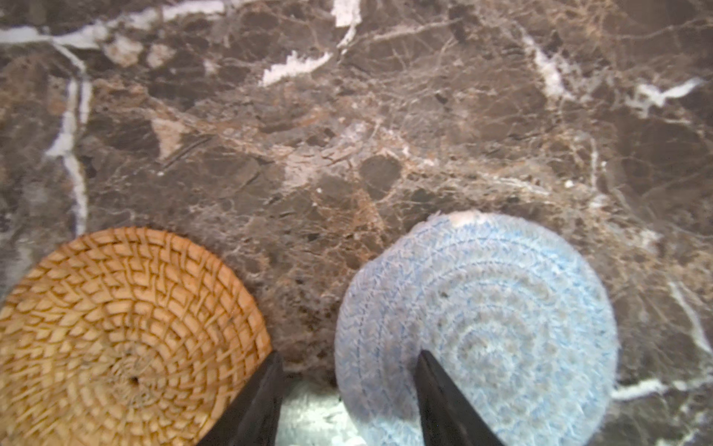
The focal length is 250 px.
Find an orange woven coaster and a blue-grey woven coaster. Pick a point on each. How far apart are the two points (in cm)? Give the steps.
Orange woven coaster: at (134, 339), depth ≈ 9.5 cm
Blue-grey woven coaster: at (481, 290), depth ≈ 9.5 cm
Difference across the image ≈ 13.3 cm
Depth difference = 9.5 − 9.5 = 0.0 cm
Straight-line distance = √(difference across the image² + depth difference²) = √(13.3² + 0.0²) = 13.3 cm
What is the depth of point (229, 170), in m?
0.099
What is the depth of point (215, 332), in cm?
9.5
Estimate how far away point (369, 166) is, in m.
0.100
